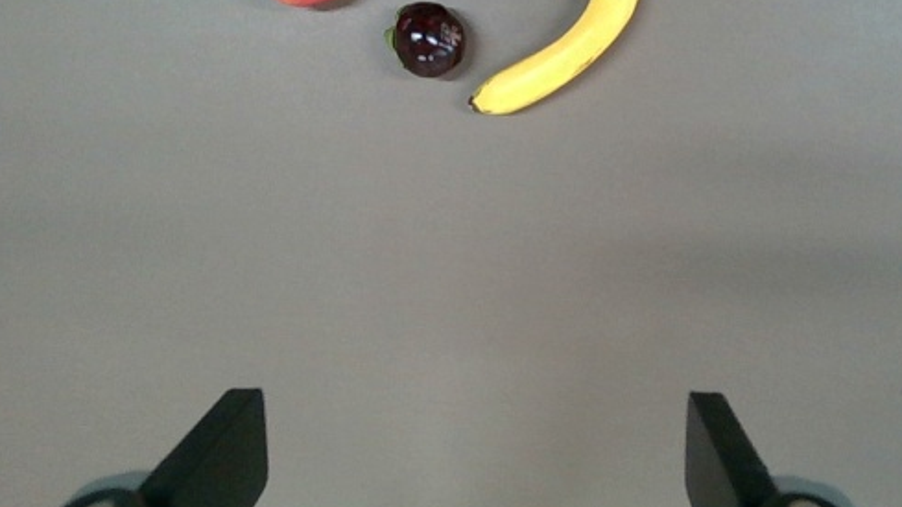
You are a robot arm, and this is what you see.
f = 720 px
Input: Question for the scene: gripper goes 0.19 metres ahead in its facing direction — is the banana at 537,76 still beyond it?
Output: yes
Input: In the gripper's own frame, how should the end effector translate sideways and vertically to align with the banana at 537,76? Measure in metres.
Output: 0.023 metres right, then 0.092 metres up
